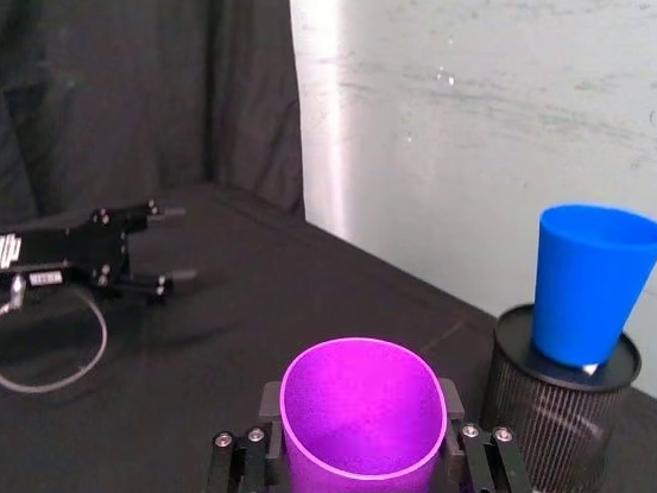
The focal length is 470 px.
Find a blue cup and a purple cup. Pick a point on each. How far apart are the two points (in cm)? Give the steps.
Blue cup: pixel (599, 252), depth: about 23.4 cm
Purple cup: pixel (364, 412), depth: about 17.1 cm
Difference in the image plane: about 13.7 cm
Depth difference = 23.4 - 17.1 = 6.3 cm
Total distance = sqrt(difference in the image plane^2 + depth difference^2) = sqrt(13.7^2 + 6.3^2) = 15.1 cm
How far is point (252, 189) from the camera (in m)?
0.951
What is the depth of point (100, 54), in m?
0.719
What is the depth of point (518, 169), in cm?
71.4
